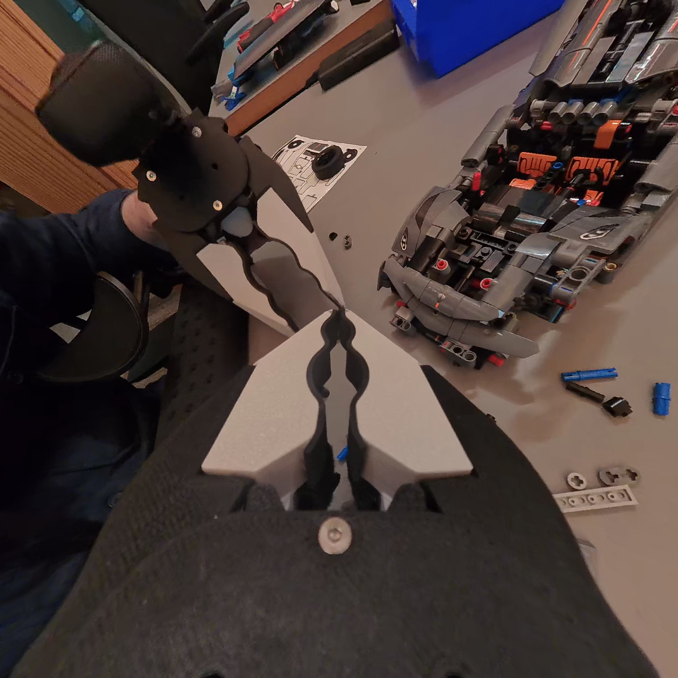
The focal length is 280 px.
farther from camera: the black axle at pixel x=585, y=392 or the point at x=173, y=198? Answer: The point at x=173, y=198
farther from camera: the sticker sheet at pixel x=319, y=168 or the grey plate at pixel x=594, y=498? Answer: The sticker sheet
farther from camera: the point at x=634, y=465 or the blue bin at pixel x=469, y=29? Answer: The blue bin at pixel x=469, y=29
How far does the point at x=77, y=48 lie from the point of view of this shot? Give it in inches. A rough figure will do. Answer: 118 in
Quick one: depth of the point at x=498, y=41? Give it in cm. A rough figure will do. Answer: 32 cm
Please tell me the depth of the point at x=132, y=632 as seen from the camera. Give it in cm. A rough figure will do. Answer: 4 cm
